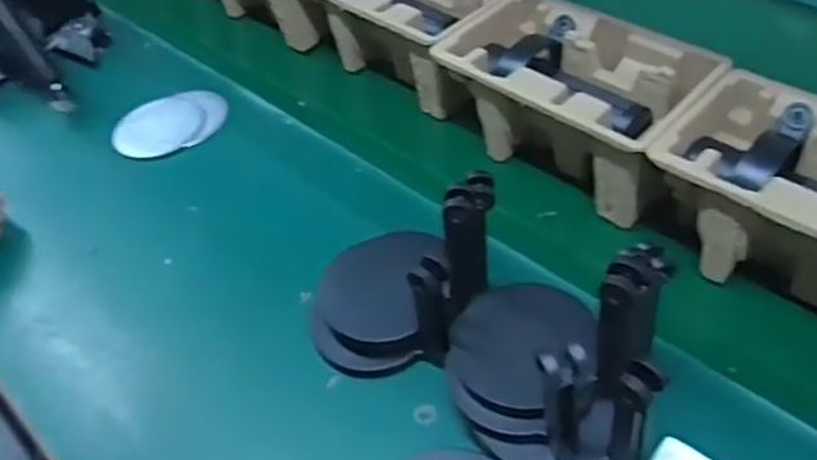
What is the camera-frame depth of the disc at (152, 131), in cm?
79.8
